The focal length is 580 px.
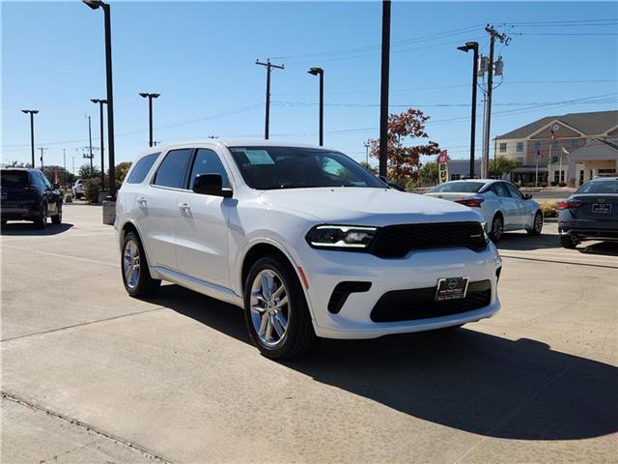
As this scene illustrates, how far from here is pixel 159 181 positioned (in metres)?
6.38

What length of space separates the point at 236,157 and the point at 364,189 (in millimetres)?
1215

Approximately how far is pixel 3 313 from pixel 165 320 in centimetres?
173

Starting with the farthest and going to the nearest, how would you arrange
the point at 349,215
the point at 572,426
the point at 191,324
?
the point at 191,324 → the point at 349,215 → the point at 572,426

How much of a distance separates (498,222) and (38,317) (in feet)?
32.4

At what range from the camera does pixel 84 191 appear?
41094mm

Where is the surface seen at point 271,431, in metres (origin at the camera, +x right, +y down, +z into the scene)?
(-0.21, 1.12, 3.24)

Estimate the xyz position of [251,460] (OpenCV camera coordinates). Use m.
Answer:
(-0.29, 1.16, 2.92)

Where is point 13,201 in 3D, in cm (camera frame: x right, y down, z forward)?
(-772, -79, 1504)

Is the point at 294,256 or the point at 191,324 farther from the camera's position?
the point at 191,324

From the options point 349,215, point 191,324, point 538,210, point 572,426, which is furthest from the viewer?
point 538,210

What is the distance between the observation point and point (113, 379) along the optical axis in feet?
13.3

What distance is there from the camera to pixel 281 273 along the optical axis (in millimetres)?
4250

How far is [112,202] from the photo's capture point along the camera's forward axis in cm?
1850

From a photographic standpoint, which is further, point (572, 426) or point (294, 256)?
point (294, 256)

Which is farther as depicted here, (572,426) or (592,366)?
(592,366)

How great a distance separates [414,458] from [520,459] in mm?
541

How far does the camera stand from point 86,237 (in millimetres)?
13672

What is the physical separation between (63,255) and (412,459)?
29.0ft

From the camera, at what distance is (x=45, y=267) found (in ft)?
29.2

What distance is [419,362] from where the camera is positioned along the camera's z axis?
176 inches

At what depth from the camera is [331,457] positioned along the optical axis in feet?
9.68

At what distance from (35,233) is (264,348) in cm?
1208
